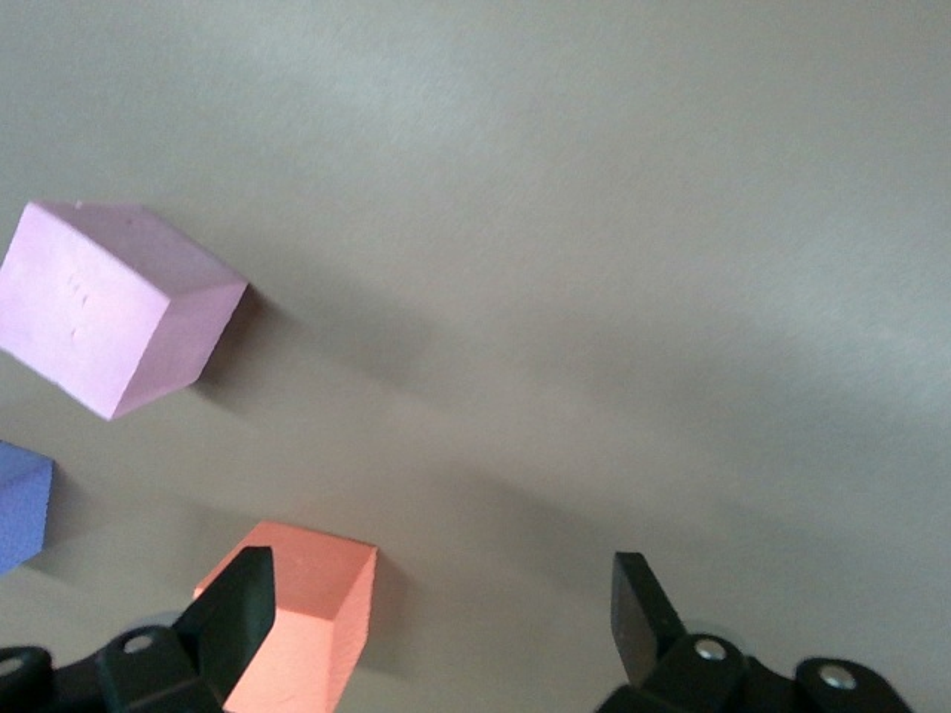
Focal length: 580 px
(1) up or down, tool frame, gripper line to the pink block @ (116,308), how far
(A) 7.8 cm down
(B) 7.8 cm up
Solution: (B) 7.8 cm up
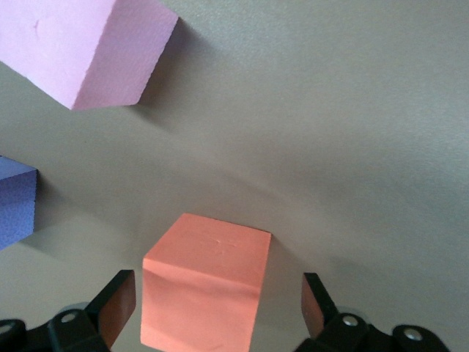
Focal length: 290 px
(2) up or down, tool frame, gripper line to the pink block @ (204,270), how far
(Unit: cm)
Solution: 1.9 cm up
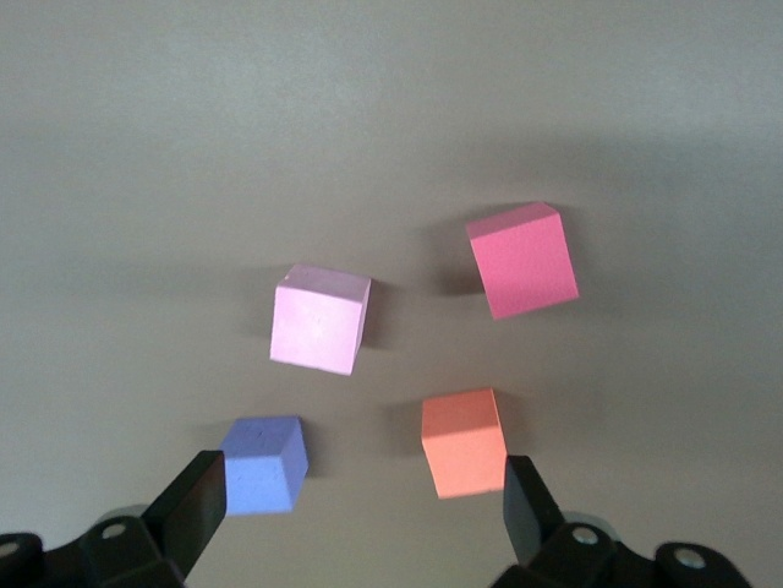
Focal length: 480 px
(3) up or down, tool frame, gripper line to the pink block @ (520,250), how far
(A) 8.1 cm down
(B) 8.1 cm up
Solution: (B) 8.1 cm up
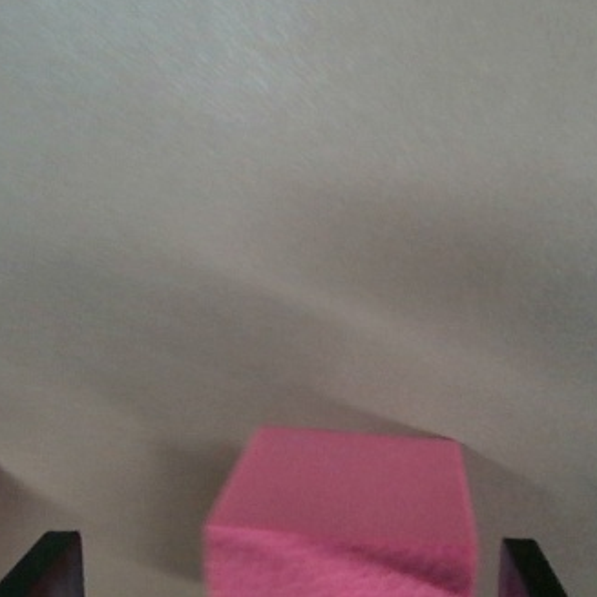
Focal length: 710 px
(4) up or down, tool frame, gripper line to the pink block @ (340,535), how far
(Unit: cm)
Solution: 1.5 cm up
